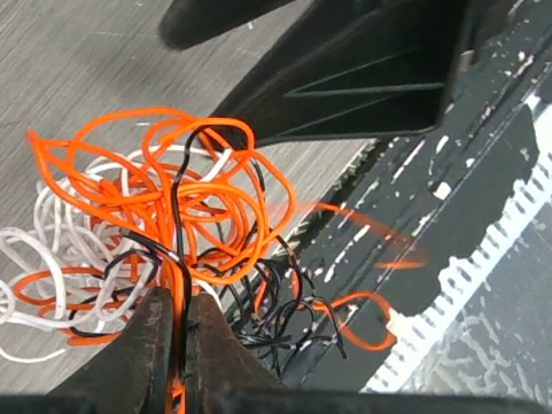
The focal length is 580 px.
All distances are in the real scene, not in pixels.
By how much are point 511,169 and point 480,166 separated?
2.6 centimetres

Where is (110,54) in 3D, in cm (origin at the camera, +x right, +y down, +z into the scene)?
(-10.3, -9.5, 35.0)

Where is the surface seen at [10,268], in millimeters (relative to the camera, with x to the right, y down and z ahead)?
(-165, 38, 339)

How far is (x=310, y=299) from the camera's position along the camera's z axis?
1.349ft

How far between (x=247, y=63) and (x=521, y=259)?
0.257 meters

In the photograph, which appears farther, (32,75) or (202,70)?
(202,70)

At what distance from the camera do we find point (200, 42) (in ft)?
0.760

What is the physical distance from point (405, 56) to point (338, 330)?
270 millimetres

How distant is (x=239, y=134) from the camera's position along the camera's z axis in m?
0.195

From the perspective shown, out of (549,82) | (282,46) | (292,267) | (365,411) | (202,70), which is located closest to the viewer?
(365,411)

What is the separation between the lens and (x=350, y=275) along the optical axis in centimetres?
42.0

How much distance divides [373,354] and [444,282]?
0.075 metres

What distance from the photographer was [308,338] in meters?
0.413

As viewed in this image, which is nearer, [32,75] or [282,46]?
[282,46]

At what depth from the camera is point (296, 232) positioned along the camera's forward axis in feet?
1.331

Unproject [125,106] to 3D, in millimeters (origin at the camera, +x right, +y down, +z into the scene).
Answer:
(-95, -63, 356)

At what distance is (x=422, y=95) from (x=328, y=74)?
34 mm

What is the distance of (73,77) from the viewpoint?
1.126 feet

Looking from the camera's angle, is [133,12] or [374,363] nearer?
[133,12]

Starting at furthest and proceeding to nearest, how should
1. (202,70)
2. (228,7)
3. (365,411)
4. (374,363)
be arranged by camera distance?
(374,363), (202,70), (228,7), (365,411)

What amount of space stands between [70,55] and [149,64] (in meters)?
0.049

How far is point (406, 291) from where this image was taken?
435 mm

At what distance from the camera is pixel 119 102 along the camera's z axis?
0.355m
